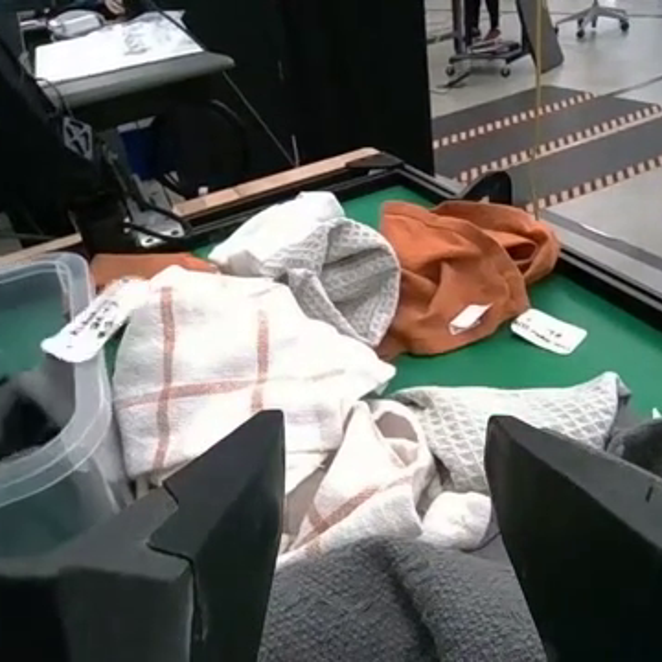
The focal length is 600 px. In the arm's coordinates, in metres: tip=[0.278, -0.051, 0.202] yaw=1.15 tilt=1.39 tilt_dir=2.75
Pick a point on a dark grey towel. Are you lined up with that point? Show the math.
Dark grey towel: at (392, 600)
Where the gripper would land, going straight down: (423, 638)
Gap right in the image: about -0.007 m
Gap up in the image: about 0.018 m
Image right, in the arm's axes = (cos(yaw), sin(yaw)) = (cos(1.15), sin(1.15)) = (0.408, 0.913)
Image up, in the arm's axes = (-sin(yaw), cos(yaw)) = (-0.913, 0.408)
Move = gap right * image right + gap up * image up = -0.007 * (0.408, 0.913) + 0.018 * (-0.913, 0.408) = (-0.019, 0.001) m
Target = tip + move = (0.278, -0.051) + (-0.019, 0.001) = (0.259, -0.050) m
Distance to move = sqrt((-0.019)^2 + 0.001^2) = 0.019 m
Lined up (within 0.02 m)? 0.019 < 0.02, so yes
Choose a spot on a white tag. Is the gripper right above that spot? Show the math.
White tag: at (536, 328)
Where the gripper would land, going straight down: (423, 638)
Gap right in the image: about 0.118 m
Gap up in the image: about 0.318 m
Image right, in the arm's axes = (cos(yaw), sin(yaw)) = (cos(1.15), sin(1.15)) = (0.408, 0.913)
Image up, in the arm's axes = (-sin(yaw), cos(yaw)) = (-0.913, 0.408)
Move = gap right * image right + gap up * image up = 0.118 * (0.408, 0.913) + 0.318 * (-0.913, 0.408) = (-0.242, 0.237) m
Target = tip + move = (0.278, -0.051) + (-0.242, 0.237) = (0.036, 0.186) m
Distance to move = sqrt((-0.242)^2 + 0.237^2) = 0.339 m
Lined up (within 0.02 m)? 0.339 >= 0.02, so no
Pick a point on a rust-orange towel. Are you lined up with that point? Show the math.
Rust-orange towel: at (475, 247)
Where the gripper would land, going straight down: (423, 638)
Gap right in the image: about 0.083 m
Gap up in the image: about 0.368 m
Image right, in the arm's axes = (cos(yaw), sin(yaw)) = (cos(1.15), sin(1.15)) = (0.408, 0.913)
Image up, in the arm's axes = (-sin(yaw), cos(yaw)) = (-0.913, 0.408)
Move = gap right * image right + gap up * image up = 0.083 * (0.408, 0.913) + 0.368 * (-0.913, 0.408) = (-0.302, 0.226) m
Target = tip + move = (0.278, -0.051) + (-0.302, 0.226) = (-0.024, 0.175) m
Distance to move = sqrt((-0.302)^2 + 0.226^2) = 0.377 m
Lined up (within 0.02 m)? 0.377 >= 0.02, so no
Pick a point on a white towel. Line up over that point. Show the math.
White towel: at (298, 245)
Where the gripper would land, going straight down: (423, 638)
Gap right in the image: about -0.054 m
Gap up in the image: about 0.342 m
Image right, in the arm's axes = (cos(yaw), sin(yaw)) = (cos(1.15), sin(1.15)) = (0.408, 0.913)
Image up, in the arm's axes = (-sin(yaw), cos(yaw)) = (-0.913, 0.408)
Move = gap right * image right + gap up * image up = -0.054 * (0.408, 0.913) + 0.342 * (-0.913, 0.408) = (-0.334, 0.090) m
Target = tip + move = (0.278, -0.051) + (-0.334, 0.090) = (-0.056, 0.039) m
Distance to move = sqrt((-0.334)^2 + 0.090^2) = 0.346 m
Lined up to begin with (within 0.02 m)? 0.346 >= 0.02, so no
